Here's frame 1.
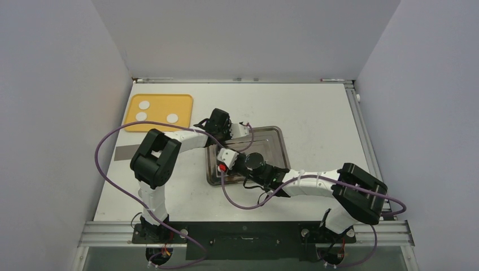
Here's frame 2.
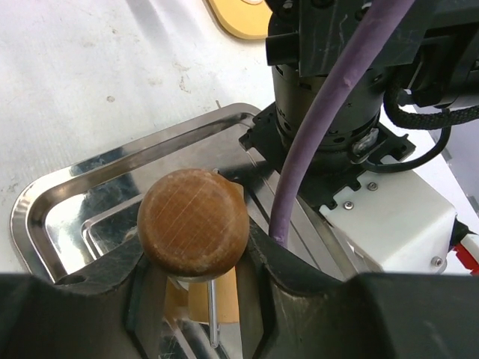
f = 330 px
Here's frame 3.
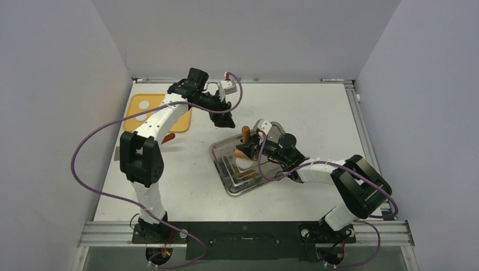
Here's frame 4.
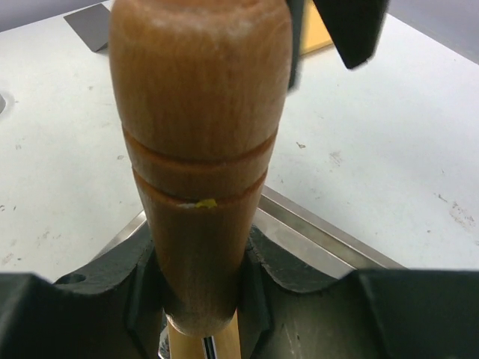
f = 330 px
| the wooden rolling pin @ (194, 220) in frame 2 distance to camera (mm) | 89 |
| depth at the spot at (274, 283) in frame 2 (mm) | 71 |
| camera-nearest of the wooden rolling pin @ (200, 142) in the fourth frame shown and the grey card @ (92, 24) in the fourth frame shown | wooden rolling pin |
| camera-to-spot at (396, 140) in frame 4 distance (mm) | 371 |
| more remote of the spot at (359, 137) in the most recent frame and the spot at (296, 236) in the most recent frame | spot at (359, 137) in the most recent frame |
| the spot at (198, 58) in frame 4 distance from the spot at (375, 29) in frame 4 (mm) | 152 |
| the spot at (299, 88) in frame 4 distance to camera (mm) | 420 |
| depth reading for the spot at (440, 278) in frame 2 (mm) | 36 |
